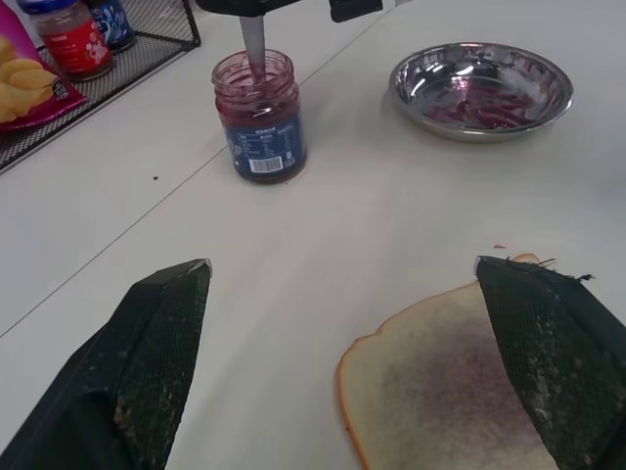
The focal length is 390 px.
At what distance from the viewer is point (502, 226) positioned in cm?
24.3

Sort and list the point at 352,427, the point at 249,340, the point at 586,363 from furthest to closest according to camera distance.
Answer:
the point at 249,340, the point at 352,427, the point at 586,363

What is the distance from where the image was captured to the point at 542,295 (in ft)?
0.236

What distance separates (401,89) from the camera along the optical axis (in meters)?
0.327

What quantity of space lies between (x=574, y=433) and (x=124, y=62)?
52.2cm

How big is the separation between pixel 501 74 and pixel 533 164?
10.9 centimetres

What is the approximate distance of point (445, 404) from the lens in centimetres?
17.2

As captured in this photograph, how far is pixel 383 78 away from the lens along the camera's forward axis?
14.71 inches

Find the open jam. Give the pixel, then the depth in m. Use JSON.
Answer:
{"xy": [260, 116], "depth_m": 0.244}

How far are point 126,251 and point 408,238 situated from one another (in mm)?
188

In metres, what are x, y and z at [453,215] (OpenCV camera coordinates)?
(0.093, -0.015, 0.254)

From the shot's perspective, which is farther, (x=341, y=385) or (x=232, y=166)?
(x=232, y=166)

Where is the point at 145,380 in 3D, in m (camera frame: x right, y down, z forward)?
(-0.028, 0.023, 0.064)

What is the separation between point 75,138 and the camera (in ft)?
1.177

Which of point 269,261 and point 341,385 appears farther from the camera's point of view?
point 269,261

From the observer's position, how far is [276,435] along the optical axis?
0.180 m

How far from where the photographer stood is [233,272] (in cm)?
24.2

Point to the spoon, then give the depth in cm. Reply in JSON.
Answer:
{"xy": [251, 43], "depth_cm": 23.4}

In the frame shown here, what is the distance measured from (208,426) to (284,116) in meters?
0.186

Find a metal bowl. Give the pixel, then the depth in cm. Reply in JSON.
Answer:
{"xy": [480, 90], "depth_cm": 33.4}
